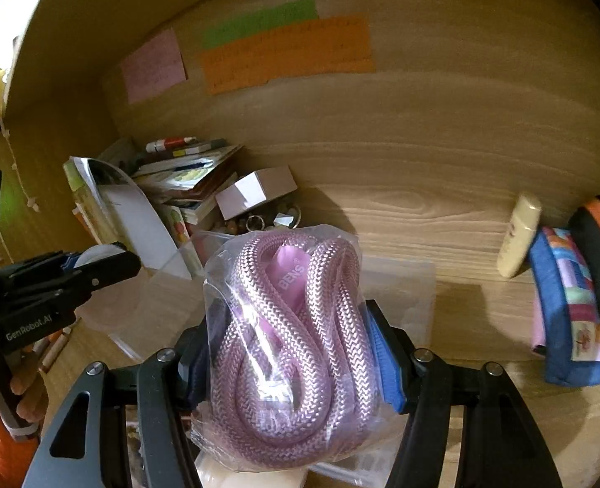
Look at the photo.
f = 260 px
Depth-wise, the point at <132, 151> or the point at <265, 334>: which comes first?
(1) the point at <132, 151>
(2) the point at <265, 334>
(2) the point at <265, 334>
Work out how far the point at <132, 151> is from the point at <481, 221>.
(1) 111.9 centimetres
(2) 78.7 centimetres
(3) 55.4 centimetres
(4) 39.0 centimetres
(3) 55.4 centimetres
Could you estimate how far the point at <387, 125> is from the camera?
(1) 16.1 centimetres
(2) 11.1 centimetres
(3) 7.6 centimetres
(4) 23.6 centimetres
(4) 23.6 centimetres
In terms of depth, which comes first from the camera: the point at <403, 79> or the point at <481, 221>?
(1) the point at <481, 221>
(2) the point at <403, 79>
(2) the point at <403, 79>
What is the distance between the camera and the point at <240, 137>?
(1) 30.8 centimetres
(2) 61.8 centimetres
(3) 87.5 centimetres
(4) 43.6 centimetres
(1) 30.8 centimetres
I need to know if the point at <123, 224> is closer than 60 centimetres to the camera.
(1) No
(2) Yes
(2) Yes
